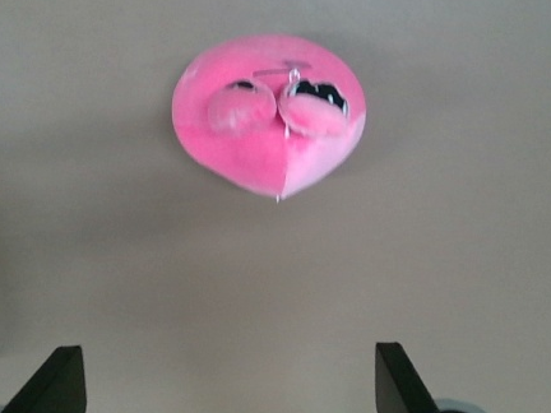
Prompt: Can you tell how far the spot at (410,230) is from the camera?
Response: Its depth is about 59.9 centimeters.

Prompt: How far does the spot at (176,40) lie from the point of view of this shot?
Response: 52.3 centimeters from the camera.

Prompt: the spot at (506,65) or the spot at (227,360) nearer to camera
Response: The spot at (506,65) is nearer.

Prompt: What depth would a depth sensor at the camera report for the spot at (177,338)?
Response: I'd say 64.4 centimeters.

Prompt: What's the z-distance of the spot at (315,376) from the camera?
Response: Maybe 66.6 centimeters.

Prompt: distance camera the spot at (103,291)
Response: About 62.1 centimeters from the camera.

